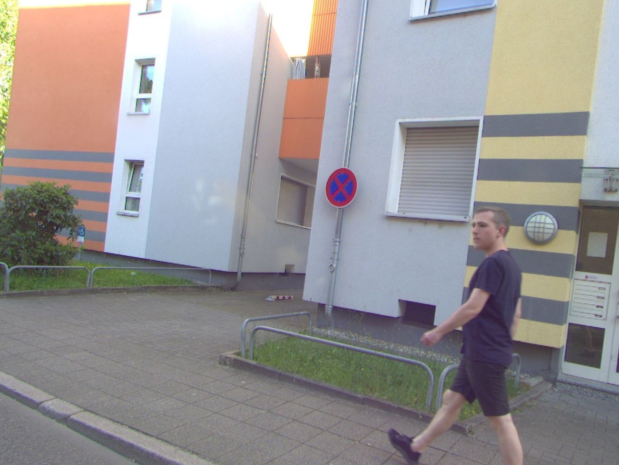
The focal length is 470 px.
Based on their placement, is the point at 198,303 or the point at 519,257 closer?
the point at 519,257

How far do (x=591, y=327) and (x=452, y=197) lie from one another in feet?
7.98

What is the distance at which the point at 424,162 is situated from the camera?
6.97 metres

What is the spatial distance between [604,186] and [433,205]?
7.24ft

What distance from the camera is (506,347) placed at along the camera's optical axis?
267 centimetres

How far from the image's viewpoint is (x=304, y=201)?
15.5m

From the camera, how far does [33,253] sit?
9.65 m

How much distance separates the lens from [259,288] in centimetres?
1353

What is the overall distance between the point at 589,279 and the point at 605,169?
1617 millimetres

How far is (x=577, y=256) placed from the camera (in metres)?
5.78

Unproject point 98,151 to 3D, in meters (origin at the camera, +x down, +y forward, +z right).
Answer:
(-2.28, 14.71, -6.26)

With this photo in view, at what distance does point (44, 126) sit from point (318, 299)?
12.9 meters

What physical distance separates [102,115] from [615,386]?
14538 millimetres

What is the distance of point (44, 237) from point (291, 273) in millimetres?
7052

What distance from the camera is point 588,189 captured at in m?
5.48

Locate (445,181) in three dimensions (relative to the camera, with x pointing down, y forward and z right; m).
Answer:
(-0.70, 6.75, 1.98)

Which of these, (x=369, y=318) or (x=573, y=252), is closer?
(x=573, y=252)

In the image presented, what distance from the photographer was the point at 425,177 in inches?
272

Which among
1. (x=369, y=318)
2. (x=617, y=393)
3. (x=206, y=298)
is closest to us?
(x=617, y=393)

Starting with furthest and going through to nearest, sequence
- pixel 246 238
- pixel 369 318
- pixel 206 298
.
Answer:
1. pixel 246 238
2. pixel 206 298
3. pixel 369 318

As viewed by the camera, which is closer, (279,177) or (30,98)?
(279,177)

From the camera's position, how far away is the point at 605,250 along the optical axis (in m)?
5.65

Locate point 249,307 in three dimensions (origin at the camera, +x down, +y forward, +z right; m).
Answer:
(1.52, 9.92, -1.24)
